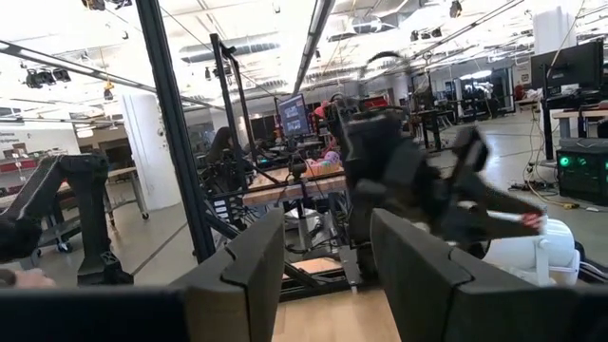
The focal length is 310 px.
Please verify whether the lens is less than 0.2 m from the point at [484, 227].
Nope
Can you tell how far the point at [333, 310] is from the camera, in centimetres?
62.5 cm from the camera.
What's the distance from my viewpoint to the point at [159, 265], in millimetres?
I'd estimate 3204 mm.
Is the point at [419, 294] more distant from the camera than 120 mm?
Nope
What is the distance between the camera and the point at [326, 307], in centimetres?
The depth is 64.1 cm.
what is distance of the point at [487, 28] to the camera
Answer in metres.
It's about 5.290 m away.
